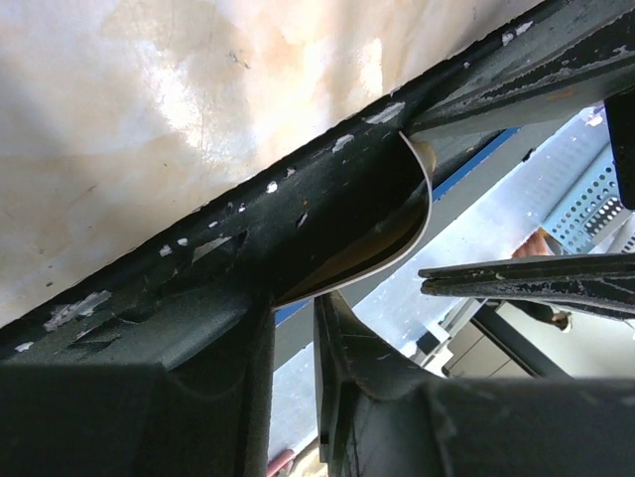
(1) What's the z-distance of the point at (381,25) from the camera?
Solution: roughly 9.6 centimeters
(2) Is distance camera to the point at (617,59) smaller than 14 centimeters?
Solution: yes
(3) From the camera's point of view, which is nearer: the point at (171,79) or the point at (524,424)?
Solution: the point at (524,424)
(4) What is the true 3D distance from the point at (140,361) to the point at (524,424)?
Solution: roughly 11.0 centimeters
